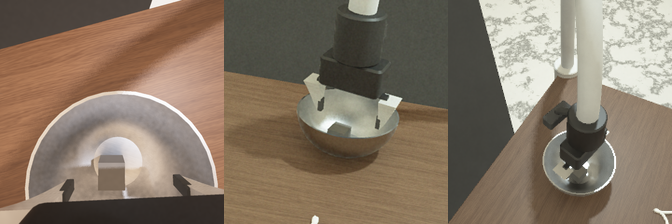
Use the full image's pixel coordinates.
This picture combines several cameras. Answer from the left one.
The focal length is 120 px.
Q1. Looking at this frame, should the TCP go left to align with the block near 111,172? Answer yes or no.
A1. yes

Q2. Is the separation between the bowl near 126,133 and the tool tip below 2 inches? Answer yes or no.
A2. no

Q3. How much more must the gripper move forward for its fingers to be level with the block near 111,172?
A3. around 20 millimeters

